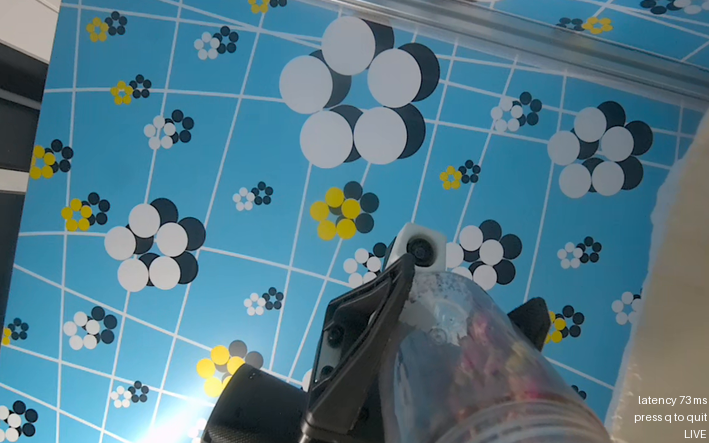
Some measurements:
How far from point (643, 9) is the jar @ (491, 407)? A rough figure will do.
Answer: roughly 57 centimeters
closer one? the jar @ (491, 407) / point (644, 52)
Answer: the jar @ (491, 407)
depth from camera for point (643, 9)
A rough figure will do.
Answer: roughly 49 centimeters
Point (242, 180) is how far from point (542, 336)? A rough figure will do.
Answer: roughly 55 centimeters
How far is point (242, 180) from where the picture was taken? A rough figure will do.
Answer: roughly 65 centimeters
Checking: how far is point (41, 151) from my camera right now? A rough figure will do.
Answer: roughly 69 centimeters
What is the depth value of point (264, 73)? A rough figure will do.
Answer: roughly 65 centimeters
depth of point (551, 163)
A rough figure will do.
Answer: roughly 59 centimeters
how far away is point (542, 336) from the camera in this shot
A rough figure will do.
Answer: roughly 18 centimeters
